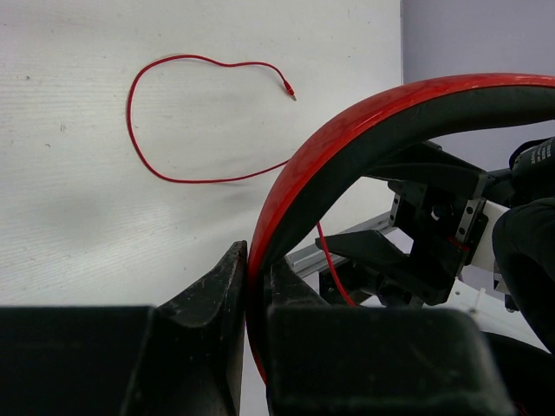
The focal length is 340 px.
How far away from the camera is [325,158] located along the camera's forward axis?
10.0 cm

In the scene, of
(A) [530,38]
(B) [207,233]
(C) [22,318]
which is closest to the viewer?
(C) [22,318]

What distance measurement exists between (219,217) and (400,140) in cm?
34.1

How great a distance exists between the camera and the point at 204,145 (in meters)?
0.399

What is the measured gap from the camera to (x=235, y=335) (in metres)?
0.087

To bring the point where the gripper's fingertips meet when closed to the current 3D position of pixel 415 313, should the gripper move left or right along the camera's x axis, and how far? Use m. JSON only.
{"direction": "right", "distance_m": 0.020}

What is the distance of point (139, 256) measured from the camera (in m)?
0.359

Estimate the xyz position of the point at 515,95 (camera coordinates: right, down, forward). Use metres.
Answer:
(0.073, -0.034, 0.100)

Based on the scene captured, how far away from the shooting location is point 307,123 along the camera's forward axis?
1.708 feet

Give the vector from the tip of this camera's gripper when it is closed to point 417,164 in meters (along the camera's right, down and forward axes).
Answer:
(0.119, -0.053, 0.114)

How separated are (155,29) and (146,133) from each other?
0.347 feet

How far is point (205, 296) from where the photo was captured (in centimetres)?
8.5

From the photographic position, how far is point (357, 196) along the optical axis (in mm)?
639

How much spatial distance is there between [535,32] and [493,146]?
0.206 m

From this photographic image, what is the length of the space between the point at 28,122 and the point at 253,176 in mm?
254

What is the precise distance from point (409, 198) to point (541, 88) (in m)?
0.232

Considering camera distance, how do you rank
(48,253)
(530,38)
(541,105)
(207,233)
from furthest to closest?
(530,38) → (207,233) → (48,253) → (541,105)

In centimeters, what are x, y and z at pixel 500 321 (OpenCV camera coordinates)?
(31.9, 15.4, 46.7)

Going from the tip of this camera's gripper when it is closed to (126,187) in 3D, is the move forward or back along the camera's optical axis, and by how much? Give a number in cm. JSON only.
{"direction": "forward", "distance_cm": 19.3}

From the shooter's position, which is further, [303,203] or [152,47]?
[152,47]

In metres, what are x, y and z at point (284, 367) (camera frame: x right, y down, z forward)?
(0.001, 0.014, 0.031)

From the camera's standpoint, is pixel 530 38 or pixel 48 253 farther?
pixel 530 38

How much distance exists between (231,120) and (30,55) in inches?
8.23

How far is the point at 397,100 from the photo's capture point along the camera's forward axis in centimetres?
10.0

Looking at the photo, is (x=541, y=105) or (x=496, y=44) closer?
(x=541, y=105)

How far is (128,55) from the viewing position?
329 millimetres

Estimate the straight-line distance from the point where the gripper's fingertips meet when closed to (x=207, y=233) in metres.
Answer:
0.276
